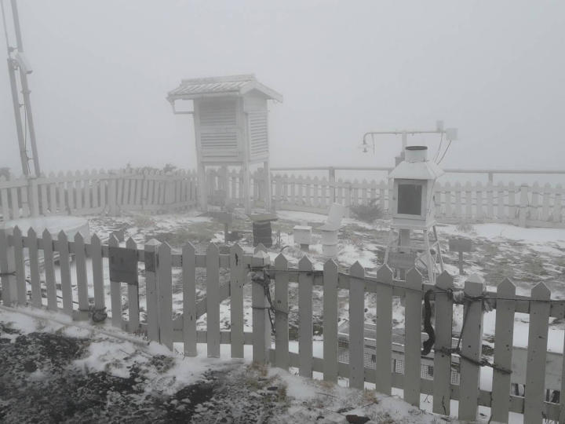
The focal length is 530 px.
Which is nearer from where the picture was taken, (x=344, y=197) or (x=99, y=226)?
(x=99, y=226)

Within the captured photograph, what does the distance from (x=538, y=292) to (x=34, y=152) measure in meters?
11.3

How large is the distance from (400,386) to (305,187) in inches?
440

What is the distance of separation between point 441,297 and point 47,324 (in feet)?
12.4

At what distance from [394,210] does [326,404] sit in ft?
11.5

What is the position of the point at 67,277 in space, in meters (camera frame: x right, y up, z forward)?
(-2.15, -0.65, 5.24)

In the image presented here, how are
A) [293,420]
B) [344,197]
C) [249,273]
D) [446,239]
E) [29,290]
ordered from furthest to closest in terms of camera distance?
1. [344,197]
2. [446,239]
3. [29,290]
4. [249,273]
5. [293,420]

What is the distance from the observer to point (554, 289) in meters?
7.42

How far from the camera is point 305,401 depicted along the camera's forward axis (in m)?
3.84

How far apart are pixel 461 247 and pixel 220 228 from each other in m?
5.77

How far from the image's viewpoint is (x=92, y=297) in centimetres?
655

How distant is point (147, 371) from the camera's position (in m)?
4.31

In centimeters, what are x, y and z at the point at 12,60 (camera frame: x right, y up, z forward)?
(-588, 330, 1142)

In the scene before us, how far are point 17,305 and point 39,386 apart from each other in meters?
1.96

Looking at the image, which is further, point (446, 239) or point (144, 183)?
point (144, 183)

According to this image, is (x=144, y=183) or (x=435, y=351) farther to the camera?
(x=144, y=183)

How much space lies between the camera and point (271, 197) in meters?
15.2

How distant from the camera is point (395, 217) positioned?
22.4ft

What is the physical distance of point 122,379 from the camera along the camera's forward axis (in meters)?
4.17

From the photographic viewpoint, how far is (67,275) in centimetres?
524

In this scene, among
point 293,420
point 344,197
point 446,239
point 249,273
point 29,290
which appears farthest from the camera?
point 344,197

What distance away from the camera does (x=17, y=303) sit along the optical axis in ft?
18.7

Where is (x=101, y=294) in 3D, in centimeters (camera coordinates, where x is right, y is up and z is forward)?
(-175, -79, 509)
